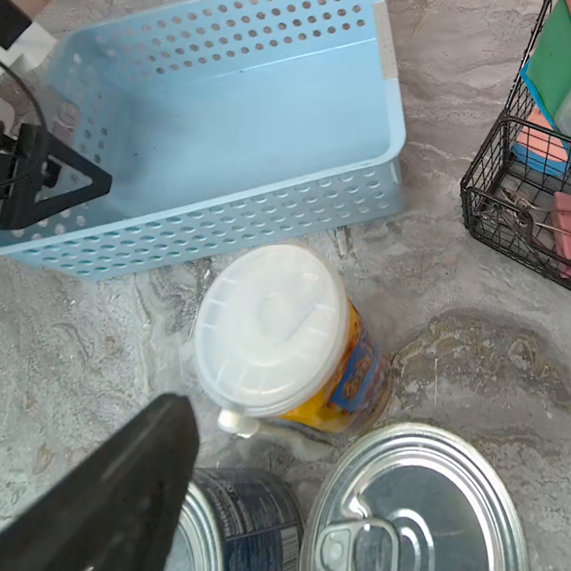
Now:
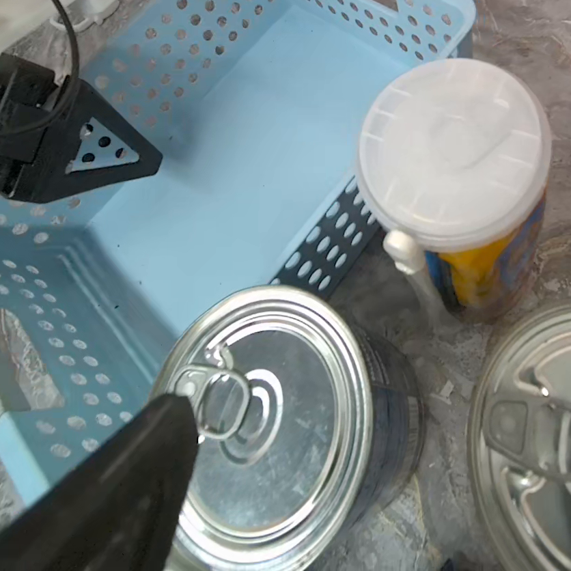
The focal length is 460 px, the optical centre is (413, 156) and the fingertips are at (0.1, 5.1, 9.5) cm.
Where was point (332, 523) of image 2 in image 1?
out of view
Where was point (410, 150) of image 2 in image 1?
[238, 332]
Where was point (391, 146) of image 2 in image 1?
[223, 332]
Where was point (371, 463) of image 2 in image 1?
out of view
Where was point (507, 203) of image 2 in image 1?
[313, 368]
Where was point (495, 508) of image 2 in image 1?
out of view
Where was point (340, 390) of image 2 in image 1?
[197, 553]
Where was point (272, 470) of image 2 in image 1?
out of view
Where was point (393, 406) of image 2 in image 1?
[255, 551]
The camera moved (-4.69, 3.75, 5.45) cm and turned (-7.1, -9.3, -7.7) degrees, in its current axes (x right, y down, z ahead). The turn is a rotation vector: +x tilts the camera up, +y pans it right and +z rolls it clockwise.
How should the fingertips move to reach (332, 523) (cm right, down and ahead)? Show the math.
Same point in image 1: out of view, so can't triangulate
Estimated depth: about 13.2 cm
Right of the camera: about -2.3 cm
Down from the camera: about 9.8 cm
Offset = (right, down, depth) - fingertips = (-2.3, 9.8, 13.2) - (0.1, 5.1, 9.5) = (-2.4, 4.7, 3.7) cm
Between the fingers? no
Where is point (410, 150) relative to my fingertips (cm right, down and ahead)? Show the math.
Same point in image 1: (238, 332)
Lens distortion: small
With the camera's turn undone = (238, 332) rotated by (7.1, 9.3, 7.7) degrees = (307, 245)
Shift in x = 307 - 410 = -103 px
Pixels from centre = 307 - 413 = -106 px
Depth = (focal length * move right - pixels from centre * move ahead) / shift = (460 * (-4.69) - (-106) * 5.45) / (-103) = (-2157.4 - (-577.7)) / (-103) = -1579.7 / (-103) = 15.3 cm
Right of the camera = (x - centre x) * depth / focal length = (410 - 413) * 15.3 / 460 = -0.1 cm
Down from the camera = (y - centre y) * depth / focal length = (150 - 156) * 15.3 / 460 = -0.2 cm
Offset = (right, down, depth) - fingertips = (-0.1, -0.2, 15.3) - (0.1, 5.1, 9.5) = (-0.2, -5.3, 5.8) cm
Between the fingers? no
